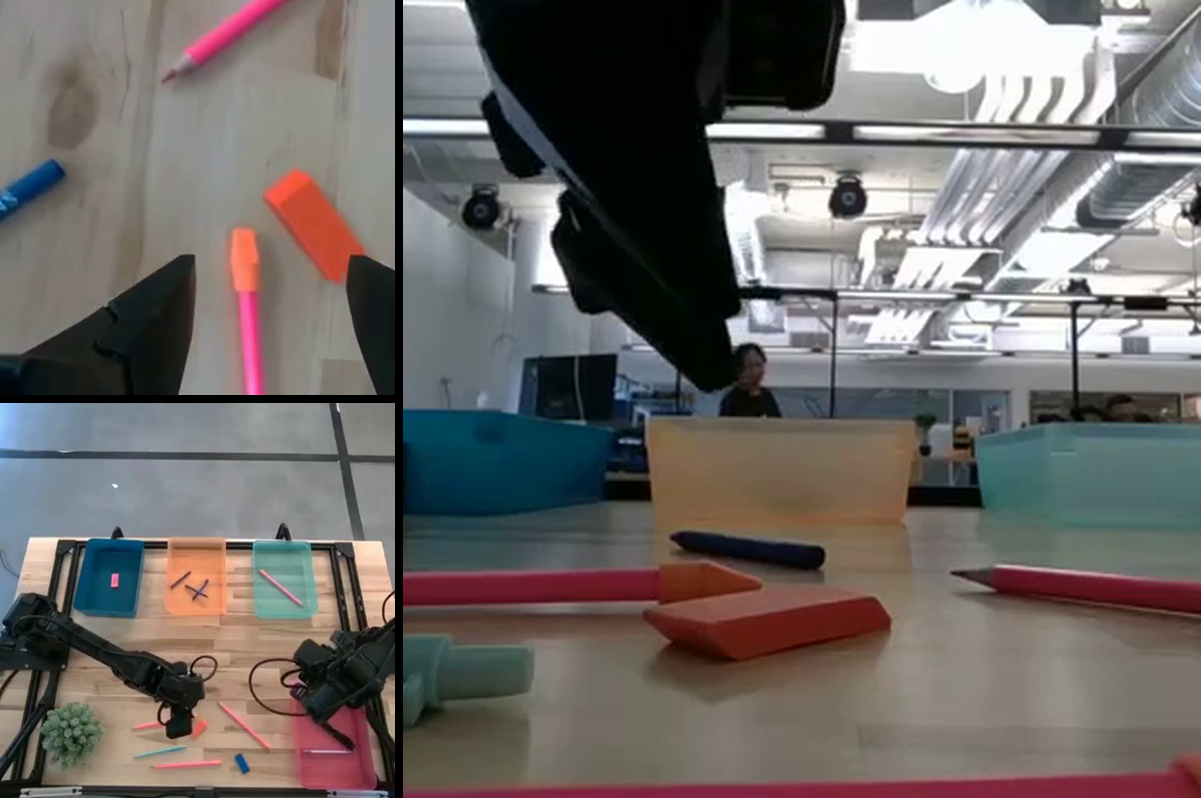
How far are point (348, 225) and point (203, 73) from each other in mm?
94

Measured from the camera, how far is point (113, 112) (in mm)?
170

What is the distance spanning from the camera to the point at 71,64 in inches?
6.64

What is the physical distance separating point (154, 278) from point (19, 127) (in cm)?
10.3

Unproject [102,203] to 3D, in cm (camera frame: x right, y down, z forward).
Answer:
(-3.7, 0.3, 16.6)

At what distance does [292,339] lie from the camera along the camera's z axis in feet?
0.569

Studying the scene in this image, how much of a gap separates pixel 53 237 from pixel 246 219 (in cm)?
7.6

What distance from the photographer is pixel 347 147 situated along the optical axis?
186 mm

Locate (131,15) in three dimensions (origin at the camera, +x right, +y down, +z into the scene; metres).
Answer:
(-0.027, -0.075, 0.175)

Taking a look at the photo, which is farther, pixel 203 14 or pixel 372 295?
pixel 203 14

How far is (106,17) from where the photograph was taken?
173 mm

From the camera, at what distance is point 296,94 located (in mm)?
184

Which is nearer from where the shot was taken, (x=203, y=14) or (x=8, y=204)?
(x=8, y=204)

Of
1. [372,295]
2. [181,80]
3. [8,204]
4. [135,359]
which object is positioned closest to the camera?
[135,359]

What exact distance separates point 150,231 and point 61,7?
0.096m

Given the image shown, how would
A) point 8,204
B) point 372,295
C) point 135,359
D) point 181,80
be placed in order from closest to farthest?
1. point 135,359
2. point 372,295
3. point 8,204
4. point 181,80

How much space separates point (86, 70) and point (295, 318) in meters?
0.134

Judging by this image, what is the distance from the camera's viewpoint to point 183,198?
6.74 inches

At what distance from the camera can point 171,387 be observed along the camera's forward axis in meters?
0.080

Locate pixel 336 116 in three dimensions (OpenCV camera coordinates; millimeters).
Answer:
(64, -38, 186)

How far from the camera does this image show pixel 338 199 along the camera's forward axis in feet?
0.599

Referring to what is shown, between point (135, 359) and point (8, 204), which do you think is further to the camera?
point (8, 204)

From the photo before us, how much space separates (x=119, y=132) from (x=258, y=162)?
59 millimetres
